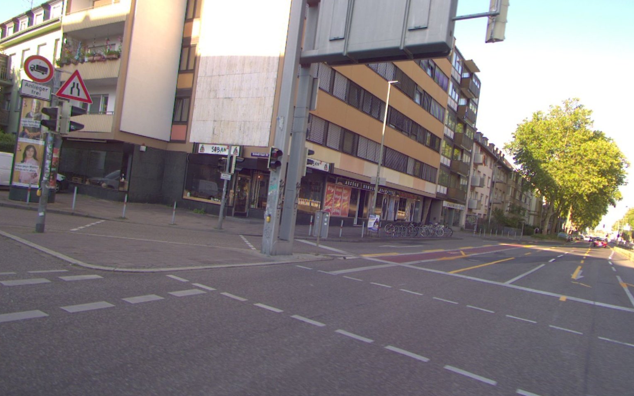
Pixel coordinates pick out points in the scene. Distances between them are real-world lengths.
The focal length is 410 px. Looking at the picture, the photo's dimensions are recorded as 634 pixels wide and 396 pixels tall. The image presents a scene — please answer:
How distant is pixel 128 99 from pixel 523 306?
20.4m

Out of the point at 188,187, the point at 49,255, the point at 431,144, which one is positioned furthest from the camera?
the point at 431,144

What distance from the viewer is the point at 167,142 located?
23.5m

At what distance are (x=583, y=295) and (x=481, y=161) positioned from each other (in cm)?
4072

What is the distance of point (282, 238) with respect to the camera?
37.7 ft

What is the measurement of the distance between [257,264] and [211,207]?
12.6 meters

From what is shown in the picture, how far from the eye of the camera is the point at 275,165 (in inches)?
425

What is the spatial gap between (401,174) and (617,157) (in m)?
43.2

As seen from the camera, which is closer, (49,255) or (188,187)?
(49,255)

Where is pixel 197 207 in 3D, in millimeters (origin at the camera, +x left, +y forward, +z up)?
(6267, 21875, -501)

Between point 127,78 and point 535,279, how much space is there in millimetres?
20555

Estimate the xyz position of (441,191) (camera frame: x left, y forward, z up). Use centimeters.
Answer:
(-1266, 4053, 60)

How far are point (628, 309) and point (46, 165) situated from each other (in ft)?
67.2

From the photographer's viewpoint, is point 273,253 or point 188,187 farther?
point 188,187

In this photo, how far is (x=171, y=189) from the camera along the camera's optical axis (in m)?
23.2

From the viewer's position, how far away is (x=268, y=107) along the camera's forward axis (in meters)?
19.5

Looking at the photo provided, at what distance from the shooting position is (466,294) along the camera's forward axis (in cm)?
867

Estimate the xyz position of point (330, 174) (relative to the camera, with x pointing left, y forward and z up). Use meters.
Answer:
(-0.80, 23.54, 1.31)

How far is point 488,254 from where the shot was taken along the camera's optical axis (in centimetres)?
2148

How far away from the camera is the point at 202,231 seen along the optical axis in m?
16.6

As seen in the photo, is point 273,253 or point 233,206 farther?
point 233,206

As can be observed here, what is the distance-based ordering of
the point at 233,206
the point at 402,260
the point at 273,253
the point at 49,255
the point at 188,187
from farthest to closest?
the point at 188,187, the point at 233,206, the point at 402,260, the point at 273,253, the point at 49,255

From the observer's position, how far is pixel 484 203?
5756cm
